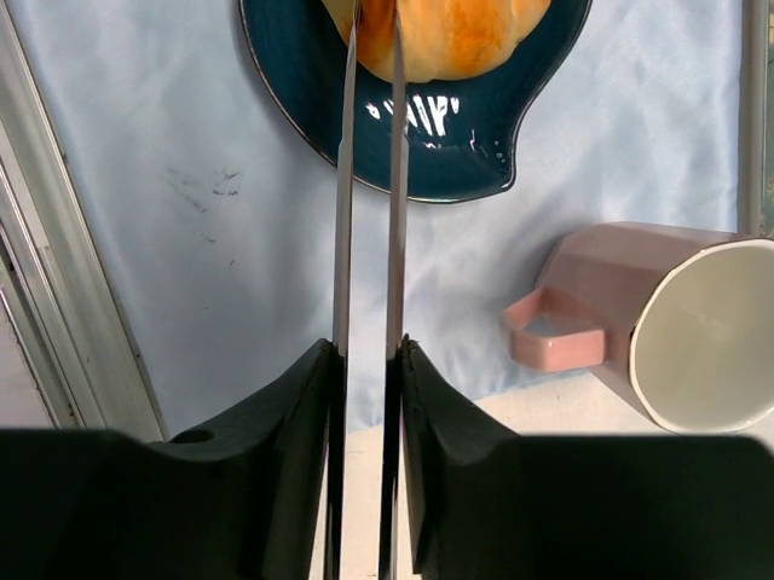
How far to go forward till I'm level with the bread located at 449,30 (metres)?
About 0.118 m
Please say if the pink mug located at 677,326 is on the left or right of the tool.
Right
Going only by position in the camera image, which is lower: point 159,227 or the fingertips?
The fingertips
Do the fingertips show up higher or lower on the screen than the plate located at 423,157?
Lower
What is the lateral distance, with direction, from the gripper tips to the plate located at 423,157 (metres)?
Right 0.023 m
